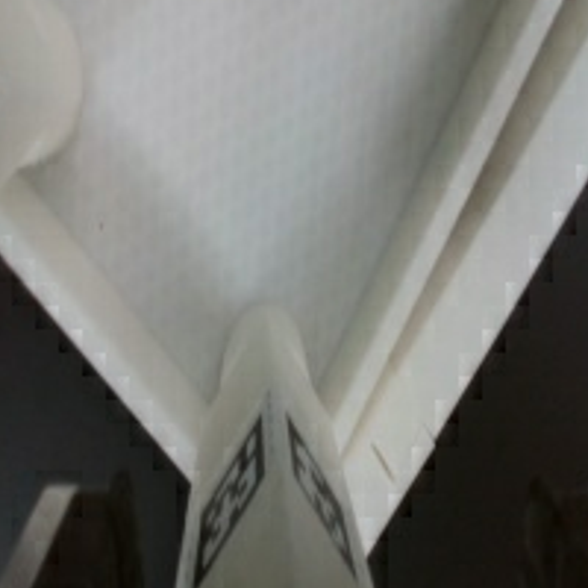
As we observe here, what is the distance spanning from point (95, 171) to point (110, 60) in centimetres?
2.3

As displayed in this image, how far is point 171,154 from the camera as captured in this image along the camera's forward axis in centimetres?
17.1

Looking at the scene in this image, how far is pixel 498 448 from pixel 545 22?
99mm

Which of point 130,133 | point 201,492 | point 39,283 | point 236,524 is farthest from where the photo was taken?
point 130,133

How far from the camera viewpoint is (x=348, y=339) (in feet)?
0.585

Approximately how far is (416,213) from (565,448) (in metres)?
0.095

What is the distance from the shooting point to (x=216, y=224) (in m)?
0.175

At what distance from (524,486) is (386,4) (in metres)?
0.130

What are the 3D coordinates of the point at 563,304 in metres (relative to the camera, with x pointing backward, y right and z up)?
(-0.192, 0.111, -0.002)

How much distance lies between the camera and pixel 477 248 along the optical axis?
6.14 inches

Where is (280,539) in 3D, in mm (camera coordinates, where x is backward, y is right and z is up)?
(-80, -2, -23)

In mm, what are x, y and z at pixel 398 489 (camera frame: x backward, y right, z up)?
(-165, 37, -39)

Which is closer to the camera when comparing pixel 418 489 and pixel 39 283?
pixel 39 283

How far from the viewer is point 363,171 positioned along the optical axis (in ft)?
0.581

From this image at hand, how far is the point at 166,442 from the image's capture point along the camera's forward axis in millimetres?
156

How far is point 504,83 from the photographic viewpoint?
0.498 feet

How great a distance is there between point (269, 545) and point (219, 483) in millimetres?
38

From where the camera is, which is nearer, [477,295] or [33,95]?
[33,95]

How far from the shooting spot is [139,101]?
16.8cm

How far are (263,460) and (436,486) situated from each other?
0.121 meters

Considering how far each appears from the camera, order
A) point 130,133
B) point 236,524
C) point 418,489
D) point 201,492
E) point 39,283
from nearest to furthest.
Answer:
point 236,524, point 201,492, point 39,283, point 130,133, point 418,489

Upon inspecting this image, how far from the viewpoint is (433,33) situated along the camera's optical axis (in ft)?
0.566

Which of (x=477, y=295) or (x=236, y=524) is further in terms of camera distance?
(x=477, y=295)
